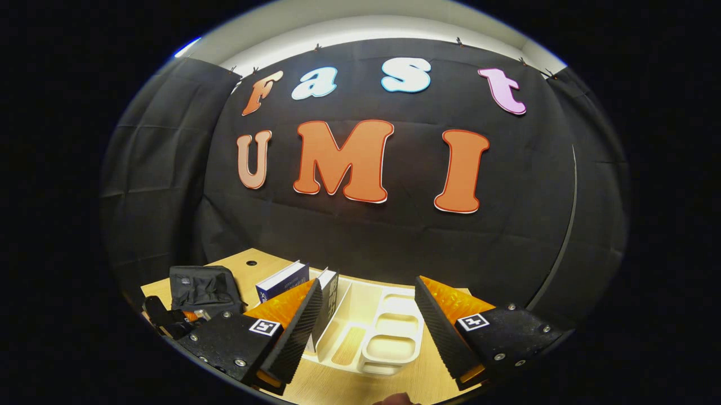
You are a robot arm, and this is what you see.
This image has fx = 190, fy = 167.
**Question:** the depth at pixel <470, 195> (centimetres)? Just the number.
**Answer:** 50.5

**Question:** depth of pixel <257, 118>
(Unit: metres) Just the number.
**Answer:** 0.677

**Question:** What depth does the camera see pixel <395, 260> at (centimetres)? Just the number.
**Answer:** 64.9

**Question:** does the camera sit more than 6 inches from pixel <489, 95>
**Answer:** yes

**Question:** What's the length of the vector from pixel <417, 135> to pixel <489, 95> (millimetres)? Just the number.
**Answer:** 337

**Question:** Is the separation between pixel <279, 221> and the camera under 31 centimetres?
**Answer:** no

